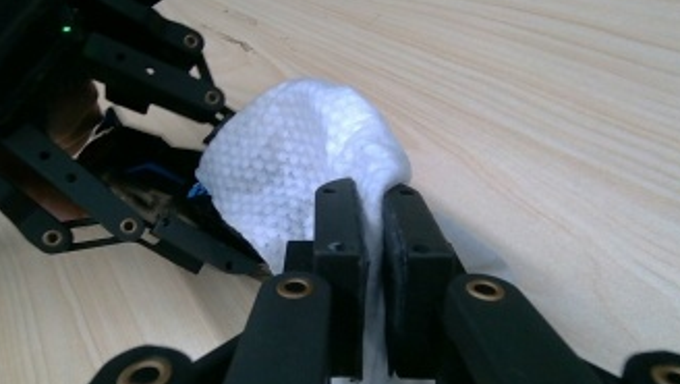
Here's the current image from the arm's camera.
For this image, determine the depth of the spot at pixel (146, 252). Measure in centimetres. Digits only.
23.2
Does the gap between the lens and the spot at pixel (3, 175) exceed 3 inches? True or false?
True
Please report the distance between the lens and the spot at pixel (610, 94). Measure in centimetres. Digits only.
20.3
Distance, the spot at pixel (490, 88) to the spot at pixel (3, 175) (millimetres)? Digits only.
208
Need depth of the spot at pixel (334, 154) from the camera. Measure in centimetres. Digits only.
12.0
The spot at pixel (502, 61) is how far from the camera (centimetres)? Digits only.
23.7
